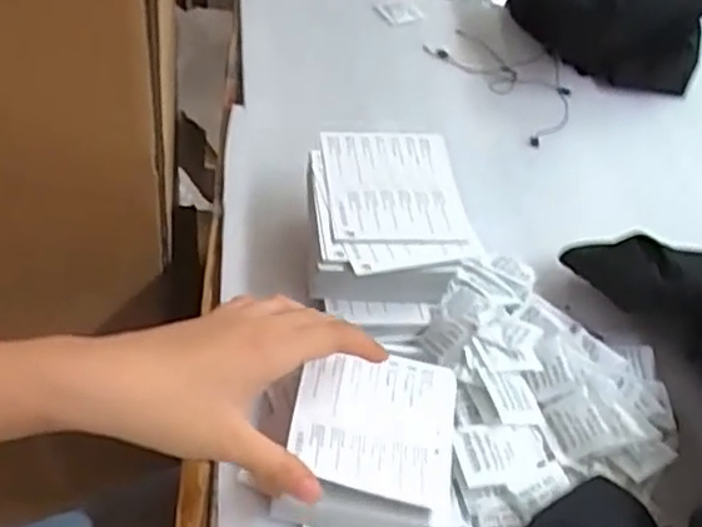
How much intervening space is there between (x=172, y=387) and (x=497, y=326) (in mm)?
247

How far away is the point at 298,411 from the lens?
0.444 m

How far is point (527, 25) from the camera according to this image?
33.31 inches

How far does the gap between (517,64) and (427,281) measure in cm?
38.9

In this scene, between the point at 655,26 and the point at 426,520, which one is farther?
the point at 655,26

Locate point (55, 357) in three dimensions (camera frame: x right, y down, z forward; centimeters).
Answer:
(-12.7, 4.1, 33.6)

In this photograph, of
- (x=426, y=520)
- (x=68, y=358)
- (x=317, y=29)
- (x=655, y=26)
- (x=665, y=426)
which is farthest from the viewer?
(x=317, y=29)

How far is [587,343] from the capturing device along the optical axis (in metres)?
0.519

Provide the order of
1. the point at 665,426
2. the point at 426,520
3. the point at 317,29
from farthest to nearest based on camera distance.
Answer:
the point at 317,29, the point at 665,426, the point at 426,520

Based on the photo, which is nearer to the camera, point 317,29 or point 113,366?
point 113,366

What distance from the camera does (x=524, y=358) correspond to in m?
0.503

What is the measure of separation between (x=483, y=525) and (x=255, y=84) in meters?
0.823

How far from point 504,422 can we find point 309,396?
0.400 ft

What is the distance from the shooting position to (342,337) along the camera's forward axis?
0.407 metres

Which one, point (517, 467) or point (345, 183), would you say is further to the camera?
point (345, 183)

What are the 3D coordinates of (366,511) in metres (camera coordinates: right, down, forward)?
(0.008, 0.133, 0.412)

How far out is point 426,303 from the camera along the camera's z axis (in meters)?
0.535

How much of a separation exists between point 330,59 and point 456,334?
646 millimetres

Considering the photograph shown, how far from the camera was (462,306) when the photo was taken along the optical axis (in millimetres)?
520

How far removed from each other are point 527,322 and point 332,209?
15.4cm

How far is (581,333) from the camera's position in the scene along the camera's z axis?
1.726 feet

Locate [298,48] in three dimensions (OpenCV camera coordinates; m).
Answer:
(-0.069, -0.283, 1.039)

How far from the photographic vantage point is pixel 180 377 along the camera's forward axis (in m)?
0.342
